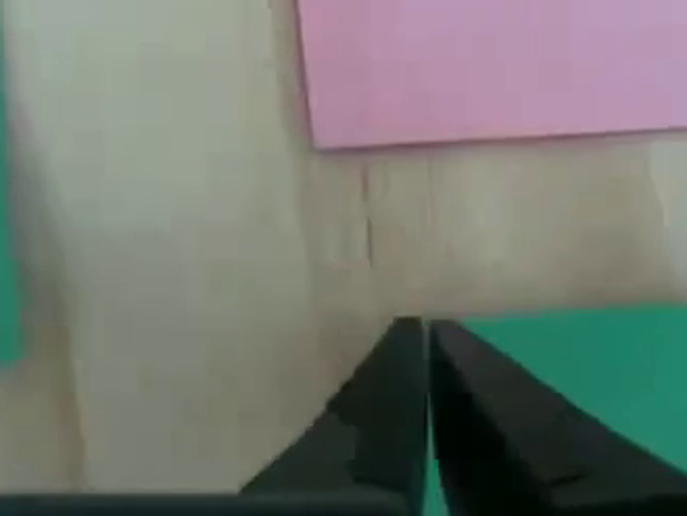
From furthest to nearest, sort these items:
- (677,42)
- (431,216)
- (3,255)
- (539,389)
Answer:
(677,42) > (431,216) > (3,255) > (539,389)

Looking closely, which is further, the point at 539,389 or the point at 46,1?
the point at 46,1

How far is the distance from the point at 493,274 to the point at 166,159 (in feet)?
0.23

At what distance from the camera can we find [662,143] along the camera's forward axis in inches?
6.21

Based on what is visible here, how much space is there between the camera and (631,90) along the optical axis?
0.510 feet

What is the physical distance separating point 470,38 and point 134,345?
0.301 feet

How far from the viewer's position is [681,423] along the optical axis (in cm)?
15.5

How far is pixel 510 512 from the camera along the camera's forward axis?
6.7 cm

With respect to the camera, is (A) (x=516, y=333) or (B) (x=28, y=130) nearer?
(B) (x=28, y=130)

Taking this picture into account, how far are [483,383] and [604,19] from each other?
0.363ft

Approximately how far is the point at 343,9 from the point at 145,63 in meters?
0.04

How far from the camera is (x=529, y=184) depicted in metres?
0.15

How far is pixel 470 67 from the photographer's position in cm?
14.3

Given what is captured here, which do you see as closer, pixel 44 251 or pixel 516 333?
pixel 44 251

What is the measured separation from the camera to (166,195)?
12.4 cm

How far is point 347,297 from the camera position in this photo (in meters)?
0.13

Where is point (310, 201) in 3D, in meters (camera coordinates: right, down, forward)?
(-0.006, -0.011, 0.132)

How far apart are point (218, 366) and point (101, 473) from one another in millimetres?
26

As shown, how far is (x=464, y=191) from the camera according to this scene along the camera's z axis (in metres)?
0.14

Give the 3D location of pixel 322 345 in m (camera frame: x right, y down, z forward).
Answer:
(-0.004, 0.017, 0.132)

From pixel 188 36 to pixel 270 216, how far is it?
37 mm

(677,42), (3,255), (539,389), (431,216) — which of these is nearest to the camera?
(539,389)

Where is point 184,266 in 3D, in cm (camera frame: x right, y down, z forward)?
(-2.9, 0.1, 12.5)
